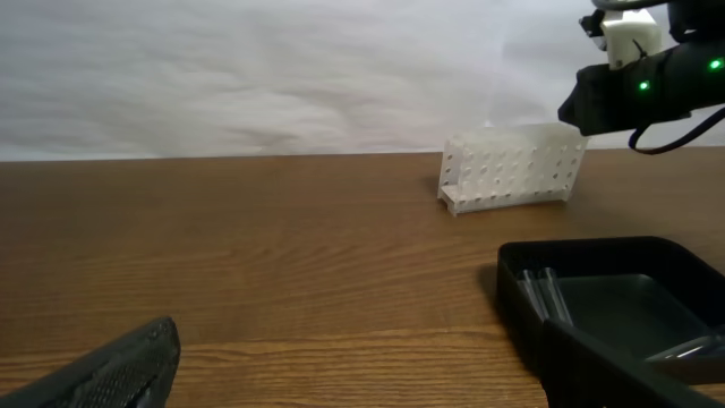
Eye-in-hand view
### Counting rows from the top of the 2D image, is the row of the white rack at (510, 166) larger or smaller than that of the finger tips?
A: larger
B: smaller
B: smaller

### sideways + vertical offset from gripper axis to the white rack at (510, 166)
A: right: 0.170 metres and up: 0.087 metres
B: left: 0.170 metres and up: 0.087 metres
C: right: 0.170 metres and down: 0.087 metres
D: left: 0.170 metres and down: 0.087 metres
C: right: 0.170 metres and down: 0.087 metres

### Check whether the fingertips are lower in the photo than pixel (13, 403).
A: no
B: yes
A: no

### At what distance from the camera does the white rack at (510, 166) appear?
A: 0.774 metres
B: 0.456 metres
B: 0.456 metres

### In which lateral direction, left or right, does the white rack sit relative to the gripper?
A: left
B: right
B: right

